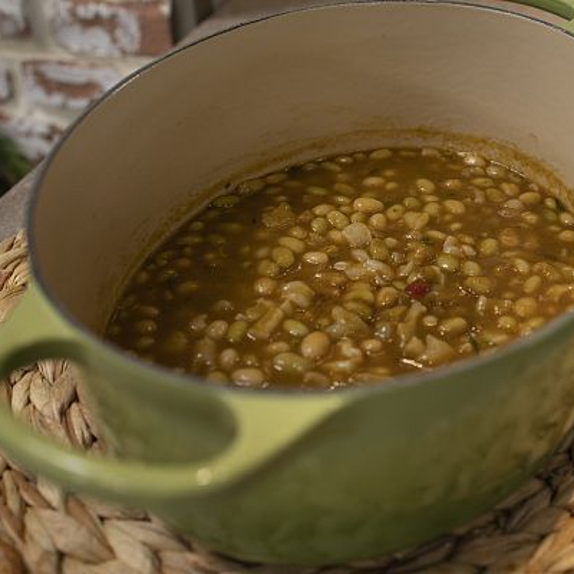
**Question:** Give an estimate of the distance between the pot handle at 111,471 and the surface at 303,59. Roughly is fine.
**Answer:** 35 cm

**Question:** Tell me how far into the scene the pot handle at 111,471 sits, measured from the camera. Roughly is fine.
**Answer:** 58 cm

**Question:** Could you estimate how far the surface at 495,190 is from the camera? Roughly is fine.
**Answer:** 87 cm

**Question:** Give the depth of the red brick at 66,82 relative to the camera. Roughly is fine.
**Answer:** 127 cm

